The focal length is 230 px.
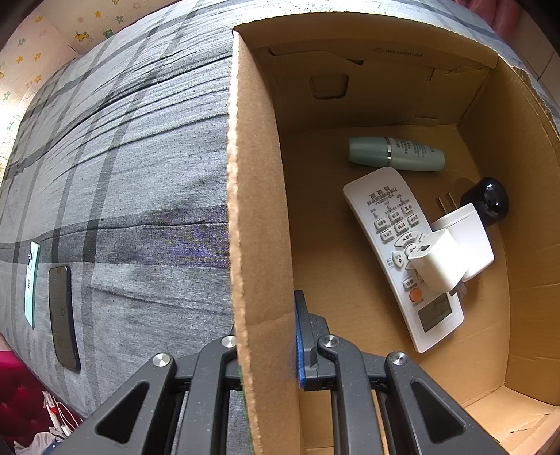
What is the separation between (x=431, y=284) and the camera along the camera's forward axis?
0.113 metres

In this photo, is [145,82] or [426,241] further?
[145,82]

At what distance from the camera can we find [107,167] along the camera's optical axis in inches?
9.29

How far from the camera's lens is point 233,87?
8.0cm

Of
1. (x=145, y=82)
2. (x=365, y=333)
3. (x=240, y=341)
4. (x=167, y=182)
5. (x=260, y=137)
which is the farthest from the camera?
(x=145, y=82)

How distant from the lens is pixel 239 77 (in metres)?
0.083

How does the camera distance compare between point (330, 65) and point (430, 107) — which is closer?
point (330, 65)

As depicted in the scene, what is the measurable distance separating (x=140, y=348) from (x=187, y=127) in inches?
9.48

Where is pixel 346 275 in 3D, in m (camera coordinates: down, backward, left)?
(0.035, -0.156, -0.049)

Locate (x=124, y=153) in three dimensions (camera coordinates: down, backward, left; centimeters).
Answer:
(-10.2, -23.7, 20.7)

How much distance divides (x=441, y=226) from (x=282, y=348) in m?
0.139

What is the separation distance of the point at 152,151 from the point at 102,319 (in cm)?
20.3

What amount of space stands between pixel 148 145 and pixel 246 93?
0.212m

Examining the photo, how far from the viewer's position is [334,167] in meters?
0.180

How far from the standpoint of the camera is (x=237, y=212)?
6.3 cm

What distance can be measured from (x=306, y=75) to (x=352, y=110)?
58mm

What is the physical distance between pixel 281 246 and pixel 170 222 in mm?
148

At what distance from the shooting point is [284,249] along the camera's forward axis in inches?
3.53

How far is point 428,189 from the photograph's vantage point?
163mm

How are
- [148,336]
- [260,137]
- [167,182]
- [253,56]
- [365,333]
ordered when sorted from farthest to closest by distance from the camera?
[167,182] → [148,336] → [365,333] → [253,56] → [260,137]

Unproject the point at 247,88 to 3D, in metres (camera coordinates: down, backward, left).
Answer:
(-0.064, -0.088, 0.015)

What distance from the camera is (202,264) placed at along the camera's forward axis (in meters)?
0.177

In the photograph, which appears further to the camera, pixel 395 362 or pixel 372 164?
pixel 372 164
